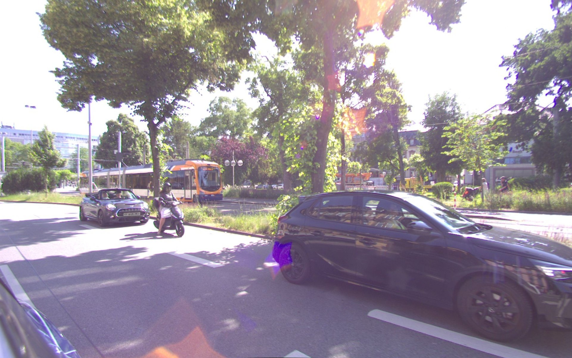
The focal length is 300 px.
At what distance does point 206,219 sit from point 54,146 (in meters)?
26.1

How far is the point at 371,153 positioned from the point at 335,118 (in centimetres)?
3591

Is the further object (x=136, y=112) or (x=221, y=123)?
(x=221, y=123)

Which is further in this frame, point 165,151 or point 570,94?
point 570,94

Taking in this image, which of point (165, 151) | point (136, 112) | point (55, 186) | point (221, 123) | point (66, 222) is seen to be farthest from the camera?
point (221, 123)

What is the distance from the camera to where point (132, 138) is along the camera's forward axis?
194 feet

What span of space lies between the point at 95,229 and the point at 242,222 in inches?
205

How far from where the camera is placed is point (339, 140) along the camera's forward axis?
28.3 ft

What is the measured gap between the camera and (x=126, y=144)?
59.2m

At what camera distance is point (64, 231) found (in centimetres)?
962

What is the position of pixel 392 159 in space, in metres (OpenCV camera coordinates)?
(15.99, -2.65, 42.71)

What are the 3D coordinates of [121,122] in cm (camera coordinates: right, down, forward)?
(-3241, -1097, 6020)

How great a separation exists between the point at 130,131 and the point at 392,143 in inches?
1913

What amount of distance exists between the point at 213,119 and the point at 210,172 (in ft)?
138

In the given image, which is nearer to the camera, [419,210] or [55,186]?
[419,210]

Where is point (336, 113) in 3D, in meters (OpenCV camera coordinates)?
(1.58, -1.80, 8.49)

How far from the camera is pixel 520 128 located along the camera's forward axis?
24301 mm

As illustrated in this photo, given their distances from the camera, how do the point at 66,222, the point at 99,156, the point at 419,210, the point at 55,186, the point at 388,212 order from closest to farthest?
the point at 419,210
the point at 388,212
the point at 66,222
the point at 55,186
the point at 99,156

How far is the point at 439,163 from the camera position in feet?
133

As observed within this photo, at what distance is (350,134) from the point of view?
8781 mm

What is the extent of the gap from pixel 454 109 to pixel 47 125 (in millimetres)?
45319

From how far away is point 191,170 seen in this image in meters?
21.7

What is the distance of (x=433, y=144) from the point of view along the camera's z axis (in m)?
40.0
